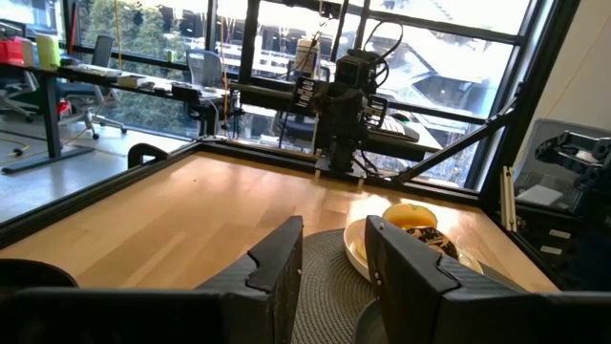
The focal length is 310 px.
What's the distance from my viewpoint to pixel (502, 269)?
(1) 0.99 m
(2) 0.51 m
=> 2
Check whether the distance from the camera to pixel (50, 118) is below 1 m.
(1) Yes
(2) No
=> 2
Estimate, in the real 3D scene, the distance from pixel (484, 84) to pixel (502, 269).
(1) 7.33 m
(2) 15.62 m
(3) 3.44 m
(4) 1.61 m
=> 3
